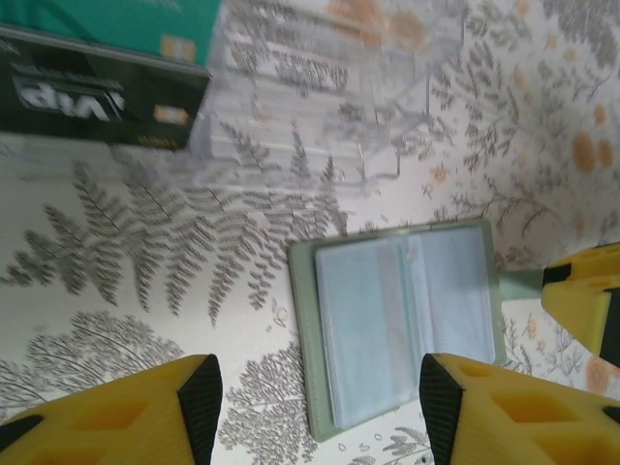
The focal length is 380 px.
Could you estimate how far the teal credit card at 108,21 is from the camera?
The range from the camera to the teal credit card at 108,21 is 11.6 cm.
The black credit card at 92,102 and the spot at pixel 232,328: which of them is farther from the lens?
Between the black credit card at 92,102 and the spot at pixel 232,328, the one lying at greater depth is the spot at pixel 232,328.
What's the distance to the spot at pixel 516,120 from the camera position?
From the lens, the spot at pixel 516,120 is about 30.1 cm away.
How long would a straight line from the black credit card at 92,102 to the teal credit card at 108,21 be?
The straight-line distance between the black credit card at 92,102 and the teal credit card at 108,21 is 2.9 cm.
